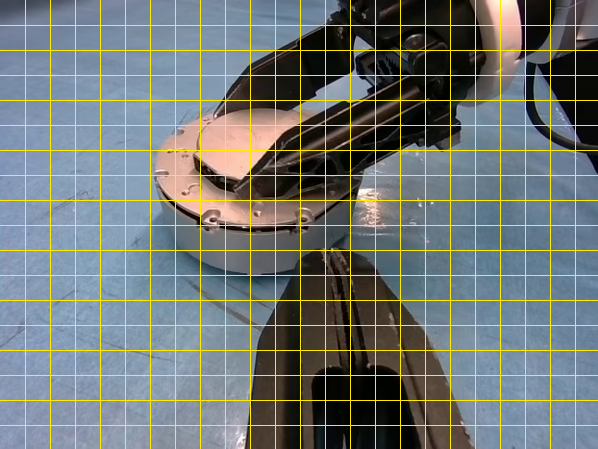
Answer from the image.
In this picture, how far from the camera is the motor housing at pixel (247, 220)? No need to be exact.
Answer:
Roughly 0.14 meters.
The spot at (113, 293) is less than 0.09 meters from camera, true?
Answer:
No.
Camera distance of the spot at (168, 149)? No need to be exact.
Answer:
Roughly 0.17 meters.
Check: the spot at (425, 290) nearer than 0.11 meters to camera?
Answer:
No.
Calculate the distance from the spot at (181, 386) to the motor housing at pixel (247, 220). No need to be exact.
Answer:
Roughly 0.06 meters.
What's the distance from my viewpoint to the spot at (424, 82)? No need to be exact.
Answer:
Roughly 0.13 meters.
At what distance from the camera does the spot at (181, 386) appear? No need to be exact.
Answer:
Roughly 0.12 meters.
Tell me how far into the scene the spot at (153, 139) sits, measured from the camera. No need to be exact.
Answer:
Roughly 0.24 meters.
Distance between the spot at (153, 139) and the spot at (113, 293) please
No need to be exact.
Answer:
Roughly 0.13 meters.
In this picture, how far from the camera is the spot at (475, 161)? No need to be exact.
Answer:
Roughly 0.24 meters.
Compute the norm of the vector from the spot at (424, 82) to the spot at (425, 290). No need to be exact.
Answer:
Roughly 0.09 meters.
